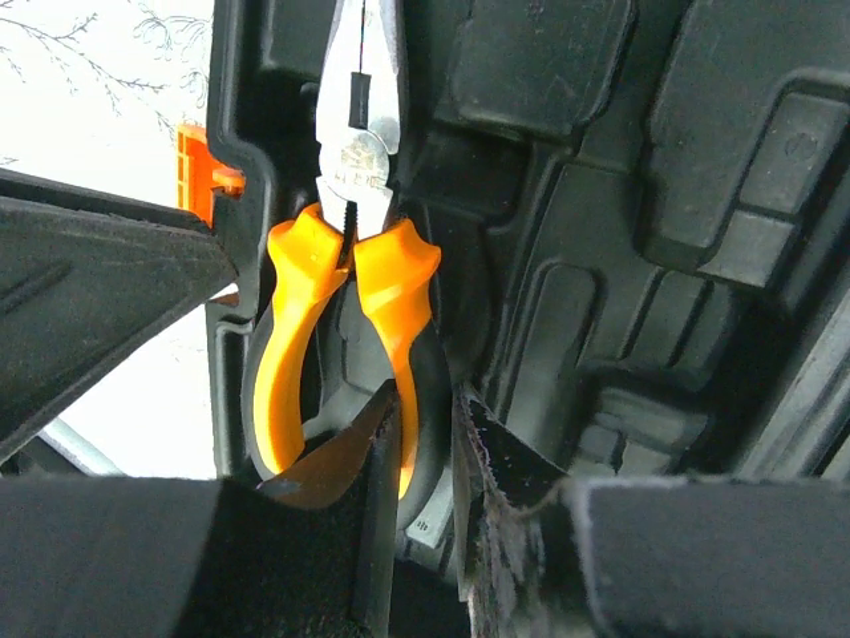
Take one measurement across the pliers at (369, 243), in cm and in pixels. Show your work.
Actual span ≈ 4.0 cm
Endpoints: (272, 228), (440, 254)
Span in the image = sqrt((440 - 272)^2 + (254 - 228)^2) = 170 px
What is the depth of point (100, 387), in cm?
23.6
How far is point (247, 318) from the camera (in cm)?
13.8
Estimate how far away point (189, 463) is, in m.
0.23
